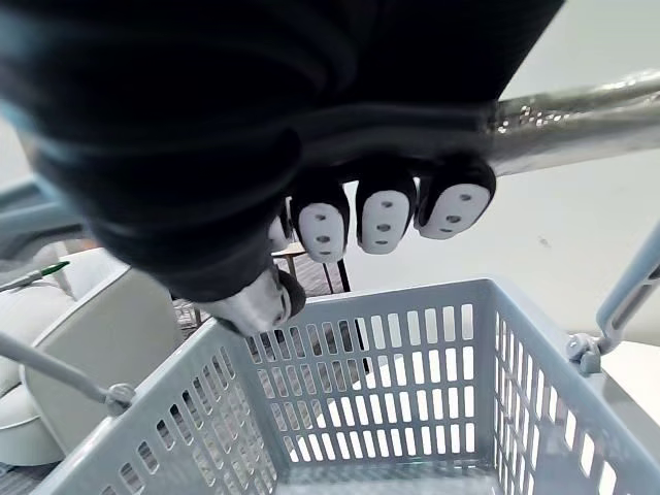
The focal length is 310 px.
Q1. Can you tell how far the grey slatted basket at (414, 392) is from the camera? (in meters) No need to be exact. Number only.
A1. 0.28

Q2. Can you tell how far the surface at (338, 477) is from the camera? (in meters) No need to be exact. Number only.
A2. 0.30

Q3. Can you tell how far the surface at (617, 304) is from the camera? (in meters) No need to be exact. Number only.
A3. 0.11

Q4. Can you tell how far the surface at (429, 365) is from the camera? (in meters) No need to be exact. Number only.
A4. 0.27

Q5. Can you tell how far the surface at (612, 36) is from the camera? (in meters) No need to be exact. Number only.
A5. 0.37

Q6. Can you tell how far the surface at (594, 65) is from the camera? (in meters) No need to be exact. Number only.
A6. 0.38

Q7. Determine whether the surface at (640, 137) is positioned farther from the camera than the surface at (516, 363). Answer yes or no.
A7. no

